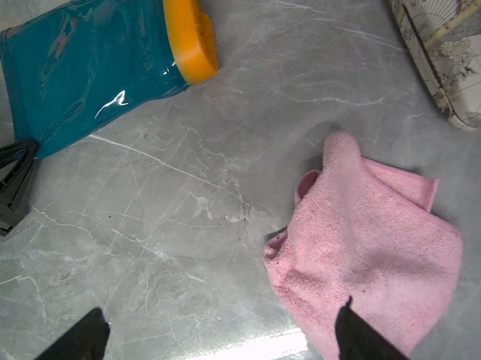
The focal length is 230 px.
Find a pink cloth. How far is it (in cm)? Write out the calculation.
Location: (365, 244)
Opposite edges: (316, 349), (411, 173)
Size in pixels = √((411 - 316)² + (349 - 173)²) = 200 px
Real size ≈ 16.9 cm
Distance = focal length · real size / size in pixels = 230 · 16.9 / 200 = 19.4 cm
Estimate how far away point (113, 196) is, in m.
0.28
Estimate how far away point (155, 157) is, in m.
0.27
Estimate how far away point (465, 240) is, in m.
0.20
